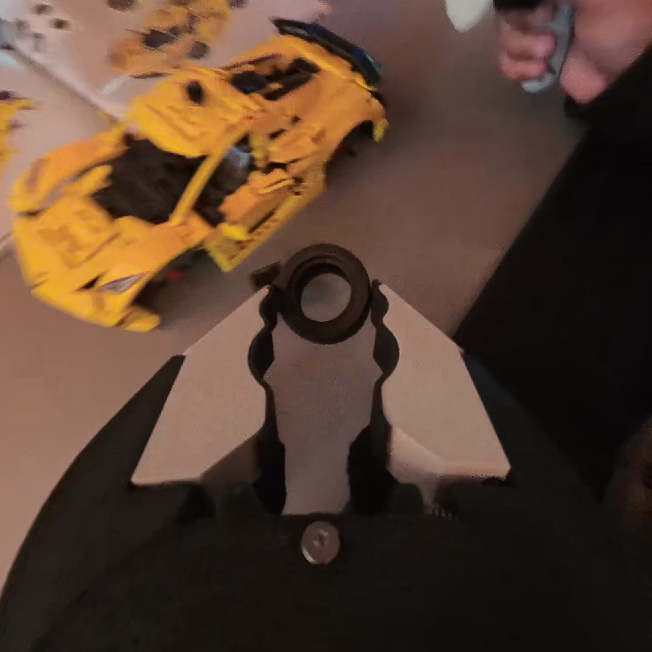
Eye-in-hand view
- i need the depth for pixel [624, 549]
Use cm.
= 18.3
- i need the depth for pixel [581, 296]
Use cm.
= 19.8
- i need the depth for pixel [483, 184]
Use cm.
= 25.8
